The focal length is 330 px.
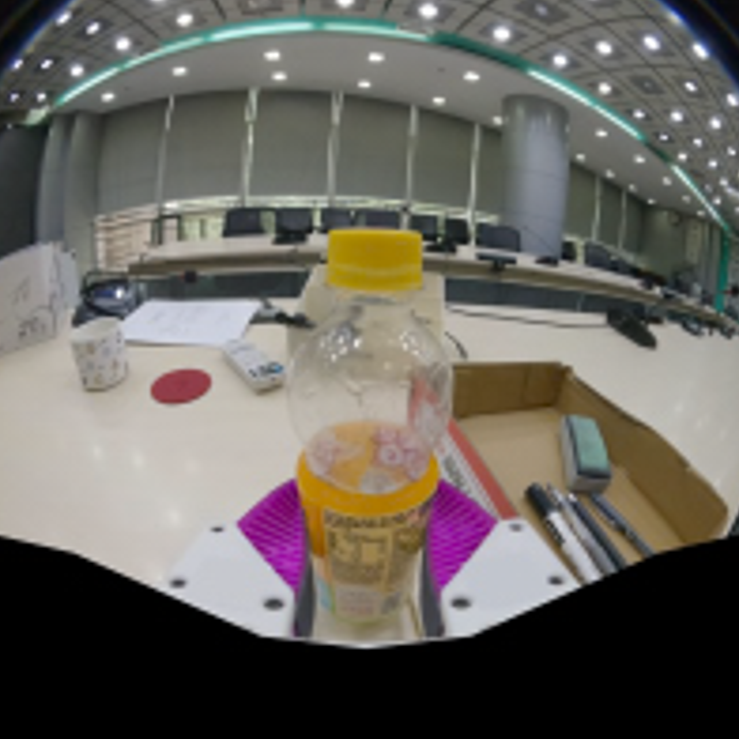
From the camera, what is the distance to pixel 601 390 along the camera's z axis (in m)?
0.459

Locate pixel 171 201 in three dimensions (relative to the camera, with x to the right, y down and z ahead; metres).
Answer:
(-3.095, -2.564, 3.941)

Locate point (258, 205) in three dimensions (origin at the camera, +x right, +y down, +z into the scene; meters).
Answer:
(-1.752, -2.557, 4.513)

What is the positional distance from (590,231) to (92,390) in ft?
30.719

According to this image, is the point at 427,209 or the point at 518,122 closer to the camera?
the point at 518,122

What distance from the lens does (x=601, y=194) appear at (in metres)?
6.089

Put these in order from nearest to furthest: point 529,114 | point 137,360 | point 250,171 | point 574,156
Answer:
point 137,360, point 529,114, point 250,171, point 574,156

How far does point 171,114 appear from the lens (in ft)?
10.444

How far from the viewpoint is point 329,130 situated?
426.5cm

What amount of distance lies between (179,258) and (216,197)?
3.602 metres

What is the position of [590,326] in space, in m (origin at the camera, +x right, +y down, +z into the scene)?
(0.632, -0.114, 0.782)

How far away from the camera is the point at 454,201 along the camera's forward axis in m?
5.520

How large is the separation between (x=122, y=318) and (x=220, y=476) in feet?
1.807

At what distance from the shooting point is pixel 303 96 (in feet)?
12.514

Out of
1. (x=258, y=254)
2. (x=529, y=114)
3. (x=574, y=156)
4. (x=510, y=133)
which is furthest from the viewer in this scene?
(x=574, y=156)

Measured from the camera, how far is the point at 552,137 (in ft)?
9.910

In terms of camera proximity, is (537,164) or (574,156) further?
(574,156)

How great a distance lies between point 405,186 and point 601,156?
442.2 cm

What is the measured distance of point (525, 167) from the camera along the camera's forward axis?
3.367 m

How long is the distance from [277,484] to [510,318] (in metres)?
0.696

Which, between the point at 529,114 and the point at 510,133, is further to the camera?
the point at 510,133

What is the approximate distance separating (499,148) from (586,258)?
3730 millimetres

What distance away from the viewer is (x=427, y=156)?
4946mm
